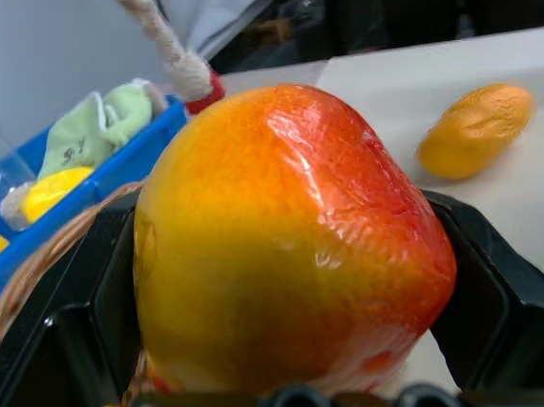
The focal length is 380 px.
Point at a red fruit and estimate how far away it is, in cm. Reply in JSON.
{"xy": [285, 236], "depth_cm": 5.9}
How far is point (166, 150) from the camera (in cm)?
7.8
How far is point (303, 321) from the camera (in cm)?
6.0
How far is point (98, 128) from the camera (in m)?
0.452
